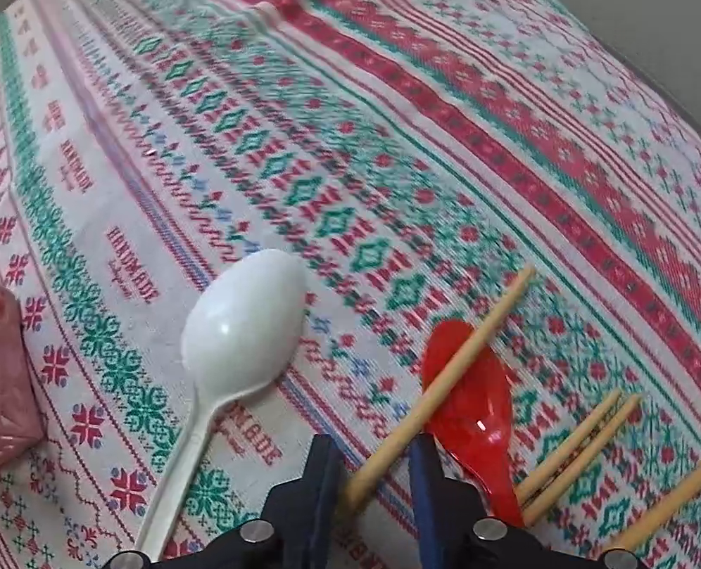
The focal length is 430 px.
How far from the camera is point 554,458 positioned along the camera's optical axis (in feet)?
0.389

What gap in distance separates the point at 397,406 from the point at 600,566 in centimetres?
7.9

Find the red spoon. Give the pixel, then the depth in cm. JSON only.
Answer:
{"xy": [474, 413], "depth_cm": 12.5}

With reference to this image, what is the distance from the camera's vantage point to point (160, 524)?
0.115 meters

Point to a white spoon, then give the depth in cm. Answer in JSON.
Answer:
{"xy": [239, 342], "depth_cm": 12.6}

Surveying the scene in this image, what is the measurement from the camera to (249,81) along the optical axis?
184 millimetres

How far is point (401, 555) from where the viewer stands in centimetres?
11.1

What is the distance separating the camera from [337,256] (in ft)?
0.488

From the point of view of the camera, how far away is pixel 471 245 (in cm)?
14.7

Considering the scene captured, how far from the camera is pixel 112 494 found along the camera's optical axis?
120 millimetres

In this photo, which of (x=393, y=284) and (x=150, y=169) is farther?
(x=150, y=169)

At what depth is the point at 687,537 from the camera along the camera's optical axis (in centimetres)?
10.3

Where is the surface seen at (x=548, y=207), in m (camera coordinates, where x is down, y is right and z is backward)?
(-0.032, 0.076, -0.154)

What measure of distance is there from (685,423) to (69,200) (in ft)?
0.897

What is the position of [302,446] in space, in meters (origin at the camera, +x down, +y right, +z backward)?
(0.049, -0.015, -0.125)

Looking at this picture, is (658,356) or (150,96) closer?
(658,356)

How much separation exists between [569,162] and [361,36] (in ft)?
0.388

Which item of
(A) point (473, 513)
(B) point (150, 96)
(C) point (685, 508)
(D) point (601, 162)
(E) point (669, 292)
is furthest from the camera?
(B) point (150, 96)

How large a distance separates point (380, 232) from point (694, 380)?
135 millimetres
